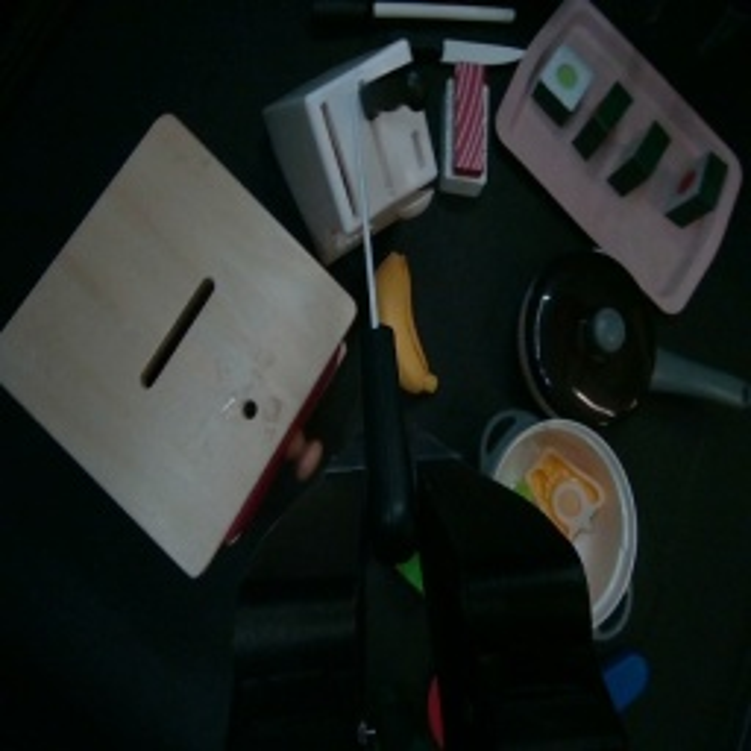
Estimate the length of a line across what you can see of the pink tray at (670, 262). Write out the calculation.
Physical span ~ 15.1 cm
Edges: (567, 208), (680, 101)
Span in the image = sqrt((680 - 567)**2 + (208 - 101)**2) = 156 px
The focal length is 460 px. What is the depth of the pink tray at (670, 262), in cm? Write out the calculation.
Depth = focal length * physical span / span in the image = 460 * 15.1 / 156 = 44.5 cm
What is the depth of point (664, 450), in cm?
40.6
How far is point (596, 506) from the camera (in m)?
0.355
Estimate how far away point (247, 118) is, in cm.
39.3
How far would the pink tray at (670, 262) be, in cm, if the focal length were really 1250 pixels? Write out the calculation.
Depth = focal length * physical span / span in the image = 1250 * 15.1 / 156 = 121.0 cm
